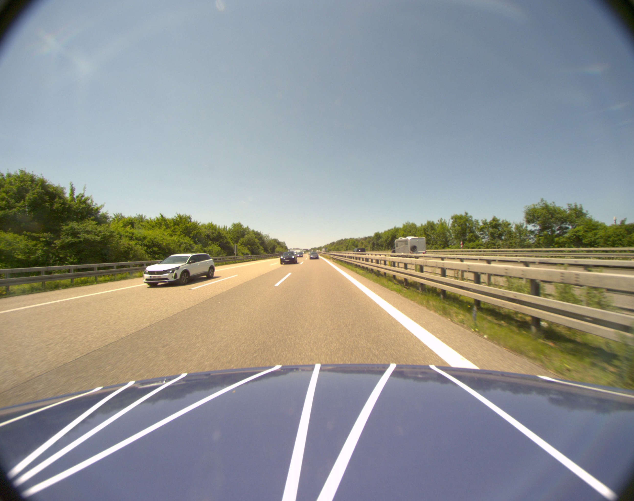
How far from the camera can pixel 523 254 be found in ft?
78.8

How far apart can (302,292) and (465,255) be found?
33.0m

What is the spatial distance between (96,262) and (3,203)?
5773mm

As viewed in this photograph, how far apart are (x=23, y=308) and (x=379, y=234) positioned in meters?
72.4

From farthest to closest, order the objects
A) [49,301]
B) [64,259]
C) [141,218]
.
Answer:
1. [141,218]
2. [64,259]
3. [49,301]

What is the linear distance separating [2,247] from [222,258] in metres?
20.1

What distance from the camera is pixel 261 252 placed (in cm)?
6093

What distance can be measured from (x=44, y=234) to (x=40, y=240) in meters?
1.29

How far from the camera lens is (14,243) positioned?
44.1 ft

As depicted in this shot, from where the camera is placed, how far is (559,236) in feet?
83.0

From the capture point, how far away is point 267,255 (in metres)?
65.4

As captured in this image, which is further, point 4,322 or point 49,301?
point 49,301

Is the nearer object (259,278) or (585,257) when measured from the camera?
(259,278)

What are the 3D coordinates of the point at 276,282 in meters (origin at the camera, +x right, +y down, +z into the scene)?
(-2.24, 1.59, 11.99)

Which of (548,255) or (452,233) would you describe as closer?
(548,255)

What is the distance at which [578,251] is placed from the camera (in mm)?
21270

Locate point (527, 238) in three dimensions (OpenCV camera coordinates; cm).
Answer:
(2528, -176, 2690)

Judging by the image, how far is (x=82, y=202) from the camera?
19.7 metres

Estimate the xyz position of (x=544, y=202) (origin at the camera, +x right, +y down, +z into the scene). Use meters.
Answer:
(24.10, -5.39, 23.73)

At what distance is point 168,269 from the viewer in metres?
11.1

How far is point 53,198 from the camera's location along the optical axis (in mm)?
16205

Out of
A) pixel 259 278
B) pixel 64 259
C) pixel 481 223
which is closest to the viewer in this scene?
pixel 259 278

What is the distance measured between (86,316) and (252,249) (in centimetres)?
5158
